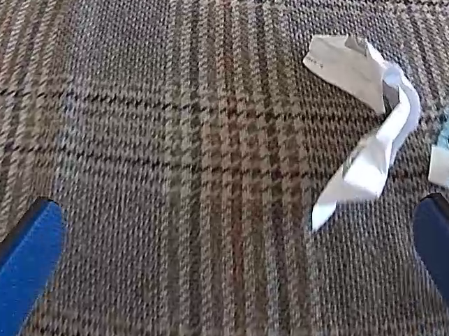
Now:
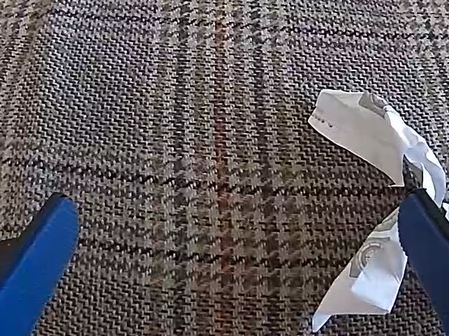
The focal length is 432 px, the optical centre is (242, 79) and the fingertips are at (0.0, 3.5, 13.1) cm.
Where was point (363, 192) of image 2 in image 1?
[350, 119]
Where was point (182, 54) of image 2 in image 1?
[196, 9]
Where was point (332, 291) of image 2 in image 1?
[327, 189]
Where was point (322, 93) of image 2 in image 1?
[314, 38]
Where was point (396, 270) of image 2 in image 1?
[382, 165]
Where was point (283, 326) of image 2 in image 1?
[286, 229]
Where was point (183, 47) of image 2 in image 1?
[196, 5]
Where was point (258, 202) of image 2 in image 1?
[262, 124]
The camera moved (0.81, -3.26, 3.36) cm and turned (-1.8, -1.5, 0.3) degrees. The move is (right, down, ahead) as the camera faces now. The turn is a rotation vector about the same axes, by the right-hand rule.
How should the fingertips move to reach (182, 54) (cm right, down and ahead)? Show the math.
Same point in image 1: (196, 9)
Lens distortion: small
Without the rotation = (196, 9) rotated by (1.8, 1.5, -0.3) degrees = (207, -5)
Parallax in y = -5 - 54 = -59 px
Pixels from centre = -5 - 79 = -84 px
Depth = (focal length * move down - pixels from centre * move ahead) / parallax = (432 * (-3.26) - (-84) * 3.36) / (-59) = (-1408.32 - (-282.24)) / (-59) = -1126.08 / (-59) = 19.1 cm
Right of the camera = (x - centre x) * depth / focal length = (182 - 242) * 19.1 / 432 = -2.7 cm
Down from the camera = (y - centre y) * depth / focal length = (54 - 79) * 19.1 / 432 = -1.1 cm
Offset = (right, down, depth) - fingertips = (-2.7, -1.1, 19.1) - (0.0, 3.5, 13.1) = (-2.7, -4.6, 6.0) cm
Between the fingers? no
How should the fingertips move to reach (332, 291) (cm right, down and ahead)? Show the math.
Same point in image 1: (327, 189)
Lens distortion: too large to triangulate
Depth: about 12.5 cm
Right of the camera: about 2.9 cm
Down from the camera: about 6.8 cm
Offset = (right, down, depth) - fingertips = (2.9, 6.8, 12.5) - (0.0, 3.5, 13.1) = (2.9, 3.3, -0.6) cm
Between the fingers? no
